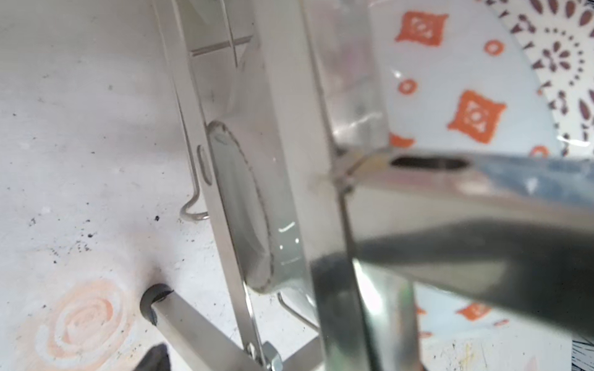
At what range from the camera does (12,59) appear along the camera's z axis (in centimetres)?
15.1

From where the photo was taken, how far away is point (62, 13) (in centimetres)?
16.0

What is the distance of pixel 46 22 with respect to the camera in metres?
0.157

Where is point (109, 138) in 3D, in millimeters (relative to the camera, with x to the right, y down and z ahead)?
(-82, -20, 178)

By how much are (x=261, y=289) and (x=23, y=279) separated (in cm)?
10.7

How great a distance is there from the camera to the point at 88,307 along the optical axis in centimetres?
18.2

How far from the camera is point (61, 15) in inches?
6.29

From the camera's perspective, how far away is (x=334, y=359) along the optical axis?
0.241ft

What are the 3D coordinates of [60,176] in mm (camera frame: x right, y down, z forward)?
(-97, -4, 168)

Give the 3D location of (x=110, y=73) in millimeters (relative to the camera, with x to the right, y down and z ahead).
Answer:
(-82, -46, 175)

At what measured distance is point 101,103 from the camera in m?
0.174

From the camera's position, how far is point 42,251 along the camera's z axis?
167mm

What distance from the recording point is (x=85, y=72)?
168mm
